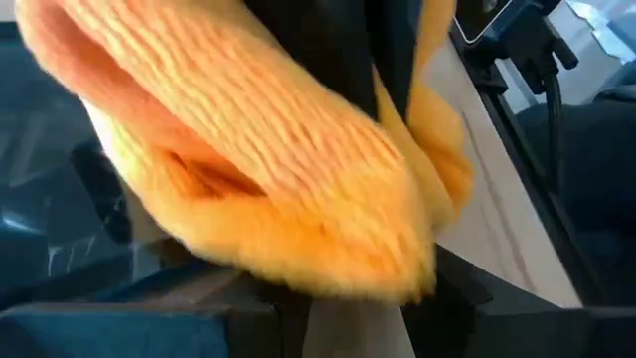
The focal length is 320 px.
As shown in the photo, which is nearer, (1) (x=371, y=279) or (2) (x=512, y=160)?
(1) (x=371, y=279)

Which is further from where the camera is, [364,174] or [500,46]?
[500,46]

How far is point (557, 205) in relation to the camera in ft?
0.531

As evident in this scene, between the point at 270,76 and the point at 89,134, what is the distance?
77 mm

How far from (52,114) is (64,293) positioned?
62mm

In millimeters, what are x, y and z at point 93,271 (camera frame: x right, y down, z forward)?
(-63, 25, 89)

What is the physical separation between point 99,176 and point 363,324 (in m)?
0.097

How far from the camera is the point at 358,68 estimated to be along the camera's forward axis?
0.311 feet

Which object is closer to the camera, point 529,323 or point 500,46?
point 529,323

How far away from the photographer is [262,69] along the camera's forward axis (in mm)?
70

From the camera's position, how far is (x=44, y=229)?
9.1 cm

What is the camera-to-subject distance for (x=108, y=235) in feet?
0.310

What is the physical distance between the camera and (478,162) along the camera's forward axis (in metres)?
0.160

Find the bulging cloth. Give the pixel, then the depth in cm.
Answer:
[258, 170], 6.9 cm

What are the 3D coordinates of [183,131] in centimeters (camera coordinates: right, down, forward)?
(-3.0, -1.1, 7.1)

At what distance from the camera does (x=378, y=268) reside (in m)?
0.066

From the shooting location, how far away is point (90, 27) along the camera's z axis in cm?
6.2
